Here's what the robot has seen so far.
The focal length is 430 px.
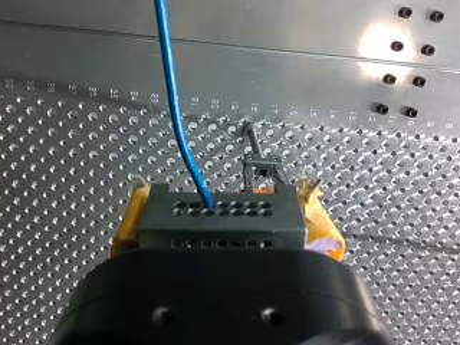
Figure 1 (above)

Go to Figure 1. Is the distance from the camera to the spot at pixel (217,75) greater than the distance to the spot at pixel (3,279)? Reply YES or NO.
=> NO
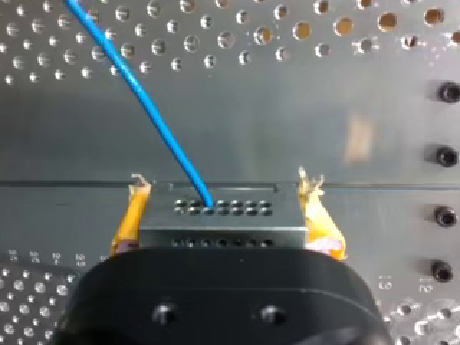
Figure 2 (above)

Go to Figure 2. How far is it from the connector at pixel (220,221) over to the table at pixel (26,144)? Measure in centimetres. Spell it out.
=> twenty-three centimetres
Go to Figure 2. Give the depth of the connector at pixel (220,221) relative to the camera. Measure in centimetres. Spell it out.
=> eleven centimetres
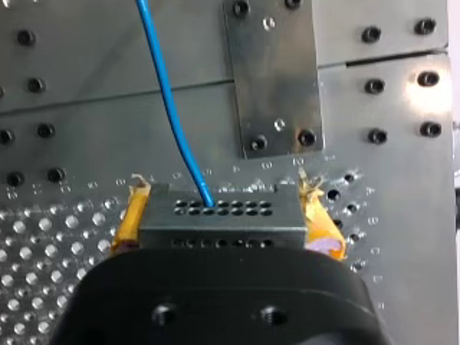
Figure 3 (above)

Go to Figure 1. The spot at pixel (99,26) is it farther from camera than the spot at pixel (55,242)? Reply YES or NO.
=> NO
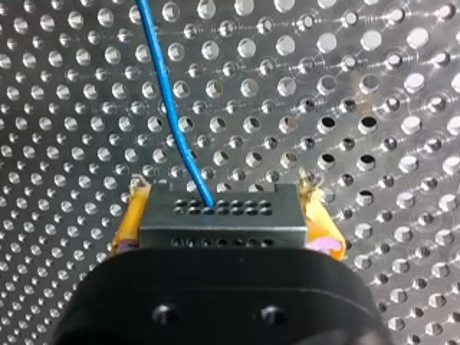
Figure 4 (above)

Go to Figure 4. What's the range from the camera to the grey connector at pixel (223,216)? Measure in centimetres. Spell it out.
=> eleven centimetres
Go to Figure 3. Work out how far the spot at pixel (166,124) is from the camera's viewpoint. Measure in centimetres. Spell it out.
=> twenty-nine centimetres
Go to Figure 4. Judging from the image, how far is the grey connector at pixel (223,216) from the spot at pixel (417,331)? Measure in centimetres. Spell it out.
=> twenty centimetres
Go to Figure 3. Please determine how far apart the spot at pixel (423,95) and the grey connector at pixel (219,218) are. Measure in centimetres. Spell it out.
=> twenty-one centimetres
